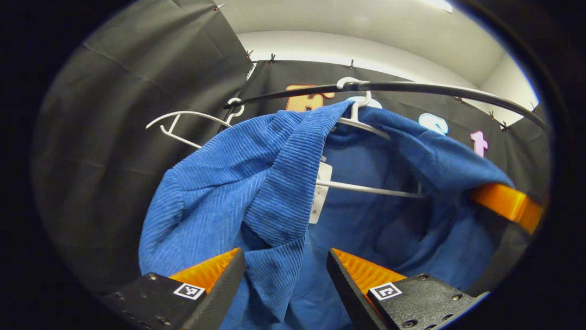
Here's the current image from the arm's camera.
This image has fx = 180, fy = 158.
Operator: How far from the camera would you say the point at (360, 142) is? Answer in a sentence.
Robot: The photo places the point at (360, 142) at a depth of 221 mm.
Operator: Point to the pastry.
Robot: The camera can't see the pastry from here.
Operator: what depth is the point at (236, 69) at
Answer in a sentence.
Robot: The distance between the camera and the point at (236, 69) comes out to 904 mm.
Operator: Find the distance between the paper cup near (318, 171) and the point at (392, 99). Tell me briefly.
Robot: I can't see the paper cup here.
